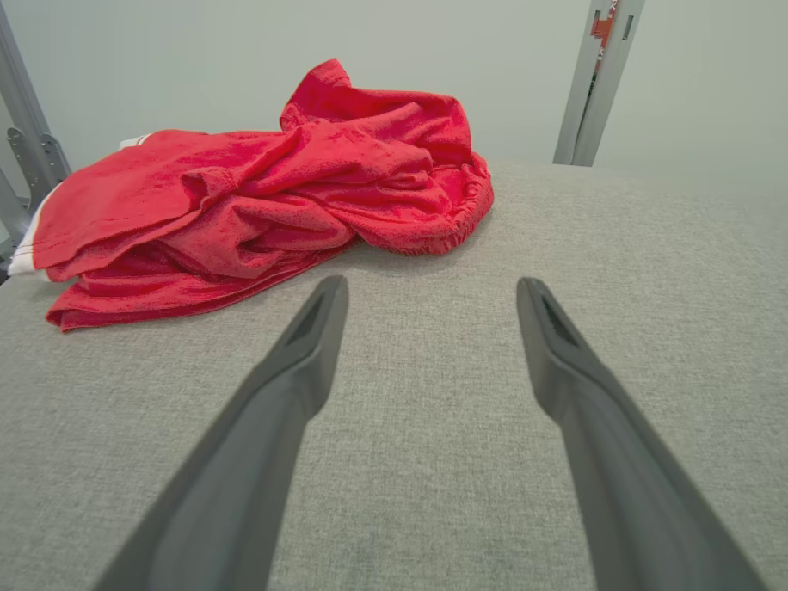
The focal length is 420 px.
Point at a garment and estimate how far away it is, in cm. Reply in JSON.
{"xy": [207, 213], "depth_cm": 22.1}
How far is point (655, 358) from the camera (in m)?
0.23
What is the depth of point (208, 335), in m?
0.23
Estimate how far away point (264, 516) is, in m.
0.06
